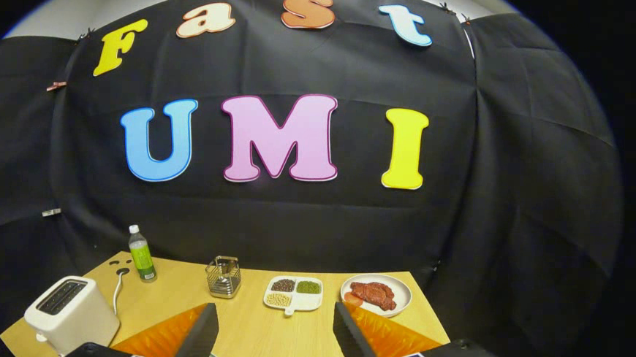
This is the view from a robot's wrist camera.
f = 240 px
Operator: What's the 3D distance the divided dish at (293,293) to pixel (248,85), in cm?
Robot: About 76.0 centimetres.
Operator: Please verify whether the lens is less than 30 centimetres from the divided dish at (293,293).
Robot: No.
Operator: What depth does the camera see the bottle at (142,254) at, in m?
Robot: About 0.558 metres.
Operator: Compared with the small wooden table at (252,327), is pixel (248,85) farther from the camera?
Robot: Yes.
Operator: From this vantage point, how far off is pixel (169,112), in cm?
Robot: About 71.8 centimetres.
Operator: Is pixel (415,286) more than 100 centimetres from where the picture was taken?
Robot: No.
